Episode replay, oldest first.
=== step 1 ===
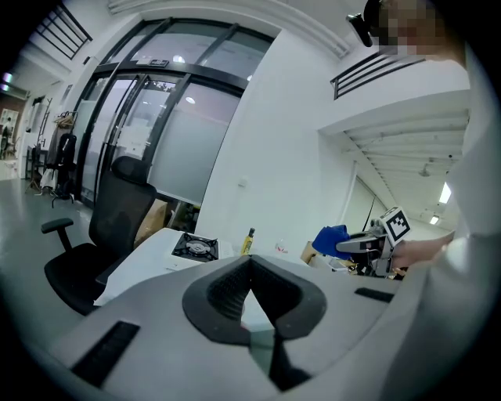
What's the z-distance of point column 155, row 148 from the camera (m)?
1.32 m or so.
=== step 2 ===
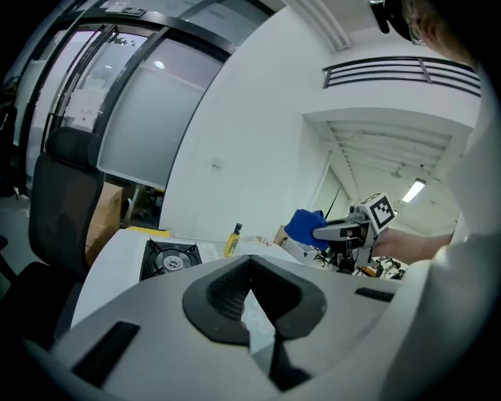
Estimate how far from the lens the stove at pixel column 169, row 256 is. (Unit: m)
Estimated at 0.36 m.
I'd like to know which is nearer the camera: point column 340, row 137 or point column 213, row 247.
That's point column 213, row 247.
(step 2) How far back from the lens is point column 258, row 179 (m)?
1.38 m.
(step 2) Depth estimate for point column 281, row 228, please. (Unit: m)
Looks like 1.92 m.
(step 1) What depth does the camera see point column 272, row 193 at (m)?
Estimated at 1.47 m.
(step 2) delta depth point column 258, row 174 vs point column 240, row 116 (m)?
Around 0.33 m, I think.
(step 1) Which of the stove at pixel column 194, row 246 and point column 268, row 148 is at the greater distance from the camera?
Point column 268, row 148 is further away.
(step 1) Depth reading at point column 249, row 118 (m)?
About 1.26 m.
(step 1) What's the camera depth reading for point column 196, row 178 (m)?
Point column 196, row 178 sits about 1.54 m away.
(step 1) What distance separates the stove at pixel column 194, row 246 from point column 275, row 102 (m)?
Looks like 1.80 m.
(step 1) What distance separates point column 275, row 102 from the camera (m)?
The depth is 1.28 m.
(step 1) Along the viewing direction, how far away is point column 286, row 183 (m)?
Somewhere near 1.49 m.
